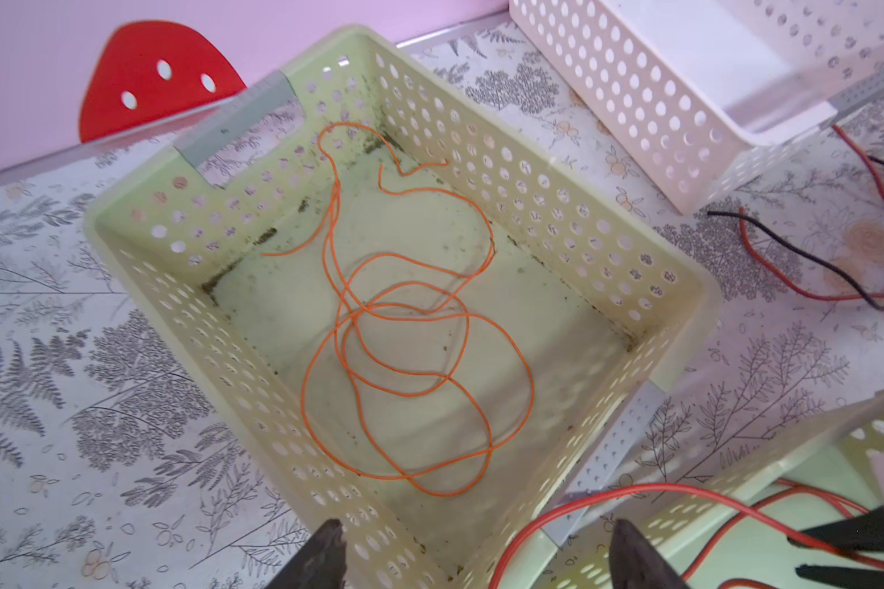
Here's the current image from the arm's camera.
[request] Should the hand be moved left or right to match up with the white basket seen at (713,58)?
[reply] Going by the photo, right.
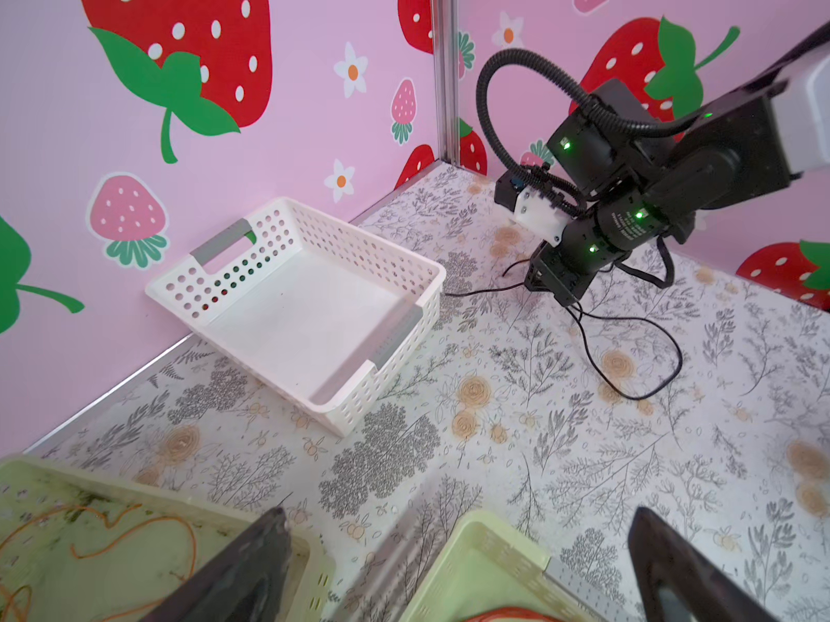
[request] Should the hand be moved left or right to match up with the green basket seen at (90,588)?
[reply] Going by the photo, left.
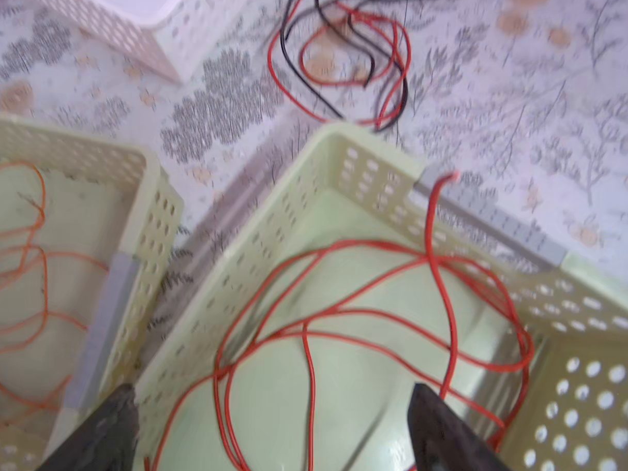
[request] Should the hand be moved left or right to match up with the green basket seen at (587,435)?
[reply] Going by the photo, right.
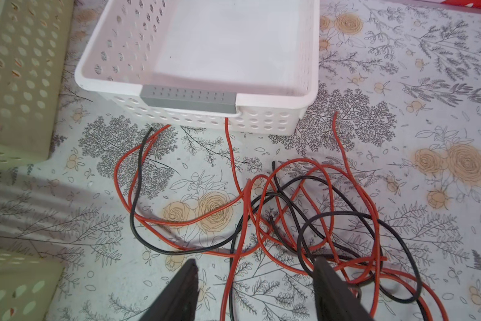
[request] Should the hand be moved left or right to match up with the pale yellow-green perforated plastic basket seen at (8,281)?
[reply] Going by the photo, left.
